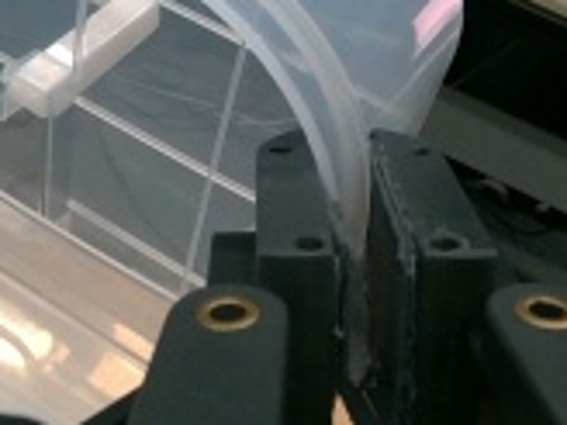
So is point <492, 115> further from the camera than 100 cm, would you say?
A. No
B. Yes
B
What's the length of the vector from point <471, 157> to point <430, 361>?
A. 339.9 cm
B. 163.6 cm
B
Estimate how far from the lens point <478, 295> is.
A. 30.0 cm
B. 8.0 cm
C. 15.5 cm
B
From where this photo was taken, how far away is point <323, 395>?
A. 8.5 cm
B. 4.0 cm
A
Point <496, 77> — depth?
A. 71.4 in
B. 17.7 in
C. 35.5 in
A
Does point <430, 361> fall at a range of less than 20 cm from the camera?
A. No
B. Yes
B
